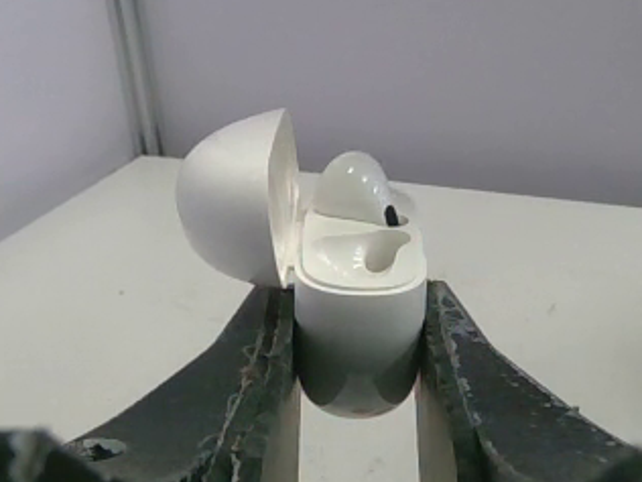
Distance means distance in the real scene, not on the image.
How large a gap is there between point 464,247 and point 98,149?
0.469 metres

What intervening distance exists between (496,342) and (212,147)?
1.589 feet

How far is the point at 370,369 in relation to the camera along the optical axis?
4.78 inches

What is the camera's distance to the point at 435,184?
0.879m

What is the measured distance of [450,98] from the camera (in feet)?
2.723

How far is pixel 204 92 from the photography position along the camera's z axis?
3.160 ft

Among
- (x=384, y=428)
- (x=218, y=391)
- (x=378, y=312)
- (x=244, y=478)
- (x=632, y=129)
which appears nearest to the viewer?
(x=244, y=478)

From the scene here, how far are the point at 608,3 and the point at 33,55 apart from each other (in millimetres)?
583

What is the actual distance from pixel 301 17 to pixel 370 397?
78.7 cm

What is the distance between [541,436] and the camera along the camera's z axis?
0.257 feet

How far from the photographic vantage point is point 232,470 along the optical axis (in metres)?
0.069

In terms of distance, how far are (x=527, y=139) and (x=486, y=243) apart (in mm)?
161

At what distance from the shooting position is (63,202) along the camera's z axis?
906 millimetres

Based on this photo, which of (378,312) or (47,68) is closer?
(378,312)

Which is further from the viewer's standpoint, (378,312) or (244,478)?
(378,312)

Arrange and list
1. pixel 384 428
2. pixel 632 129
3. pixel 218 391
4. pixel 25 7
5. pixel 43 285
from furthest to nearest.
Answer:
pixel 25 7
pixel 632 129
pixel 43 285
pixel 384 428
pixel 218 391

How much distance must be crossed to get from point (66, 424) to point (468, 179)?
496 mm

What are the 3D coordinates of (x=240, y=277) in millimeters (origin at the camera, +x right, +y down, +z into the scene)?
(-13, 6, 127)

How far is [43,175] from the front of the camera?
87.3 cm

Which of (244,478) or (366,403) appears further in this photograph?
(366,403)

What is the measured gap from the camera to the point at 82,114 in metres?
0.916

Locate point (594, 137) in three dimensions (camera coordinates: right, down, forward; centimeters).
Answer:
(27.5, -10.4, 78.4)

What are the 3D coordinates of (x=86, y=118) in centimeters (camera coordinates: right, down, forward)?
(-26.9, -14.1, 92.4)
